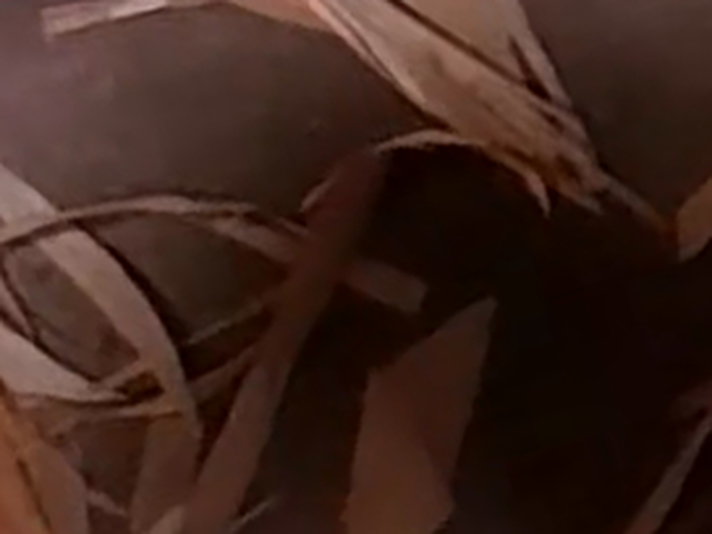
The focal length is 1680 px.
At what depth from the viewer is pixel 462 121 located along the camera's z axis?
1664 millimetres

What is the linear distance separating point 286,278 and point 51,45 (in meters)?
0.411

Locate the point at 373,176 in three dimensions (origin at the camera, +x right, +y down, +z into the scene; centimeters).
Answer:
(1.7, -8.8, 163.7)

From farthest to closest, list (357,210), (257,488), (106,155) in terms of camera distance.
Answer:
(106,155) → (357,210) → (257,488)

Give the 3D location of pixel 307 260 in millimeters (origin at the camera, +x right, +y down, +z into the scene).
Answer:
(-46, -6, 1608)

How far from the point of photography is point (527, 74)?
1721mm

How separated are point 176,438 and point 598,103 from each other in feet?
1.826

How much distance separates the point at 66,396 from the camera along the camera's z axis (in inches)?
60.88

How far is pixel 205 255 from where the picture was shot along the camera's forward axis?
1630 millimetres

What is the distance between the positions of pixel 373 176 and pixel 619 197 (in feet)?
0.782

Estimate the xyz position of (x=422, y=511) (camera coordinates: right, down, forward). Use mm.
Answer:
(59, 216, 1478)

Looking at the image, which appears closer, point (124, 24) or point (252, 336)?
point (252, 336)

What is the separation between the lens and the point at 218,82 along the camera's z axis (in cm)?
176.3

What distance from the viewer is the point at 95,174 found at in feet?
5.902

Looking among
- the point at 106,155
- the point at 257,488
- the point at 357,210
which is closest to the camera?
the point at 257,488

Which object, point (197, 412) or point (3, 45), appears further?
point (3, 45)

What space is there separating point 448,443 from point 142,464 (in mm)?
275

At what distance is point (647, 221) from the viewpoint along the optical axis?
1.568 meters

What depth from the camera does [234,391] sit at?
1508mm

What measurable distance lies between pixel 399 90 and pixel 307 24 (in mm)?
136

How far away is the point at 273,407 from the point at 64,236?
0.284 metres

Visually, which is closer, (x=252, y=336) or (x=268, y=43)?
(x=252, y=336)

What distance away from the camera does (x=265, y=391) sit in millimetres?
1514
